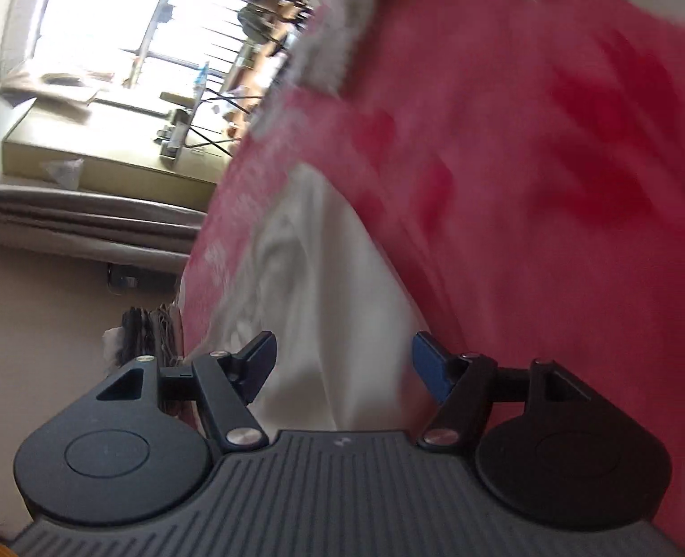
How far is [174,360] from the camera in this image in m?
0.706

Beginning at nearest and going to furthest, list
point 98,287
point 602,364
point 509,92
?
point 602,364
point 509,92
point 98,287

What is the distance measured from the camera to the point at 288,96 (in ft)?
1.428

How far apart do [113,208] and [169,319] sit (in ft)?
4.030

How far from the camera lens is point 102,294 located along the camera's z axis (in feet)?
5.099

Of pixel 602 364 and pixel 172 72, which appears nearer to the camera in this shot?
pixel 602 364

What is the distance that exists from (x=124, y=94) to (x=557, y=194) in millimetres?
3233

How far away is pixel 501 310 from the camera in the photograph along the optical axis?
0.172 metres

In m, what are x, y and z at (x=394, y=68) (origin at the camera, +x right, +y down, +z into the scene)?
(0.049, -0.193, 0.264)

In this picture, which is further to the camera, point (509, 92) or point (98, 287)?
point (98, 287)

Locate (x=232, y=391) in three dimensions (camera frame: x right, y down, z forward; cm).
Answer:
(-2.7, 2.7, 7.5)

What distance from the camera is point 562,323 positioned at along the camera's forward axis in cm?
14.1

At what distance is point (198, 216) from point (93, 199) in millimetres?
664

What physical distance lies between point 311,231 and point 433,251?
11.3 cm

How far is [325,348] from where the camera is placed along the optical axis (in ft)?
0.853

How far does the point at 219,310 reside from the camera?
20.60 inches

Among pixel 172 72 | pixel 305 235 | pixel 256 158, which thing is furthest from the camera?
pixel 172 72

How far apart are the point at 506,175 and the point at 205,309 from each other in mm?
587

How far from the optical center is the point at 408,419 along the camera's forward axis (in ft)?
0.629

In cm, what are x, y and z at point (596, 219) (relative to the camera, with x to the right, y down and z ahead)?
(12.7, -2.8, 13.1)

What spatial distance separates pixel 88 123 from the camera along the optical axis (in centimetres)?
176.2

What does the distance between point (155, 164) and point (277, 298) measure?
217.5cm
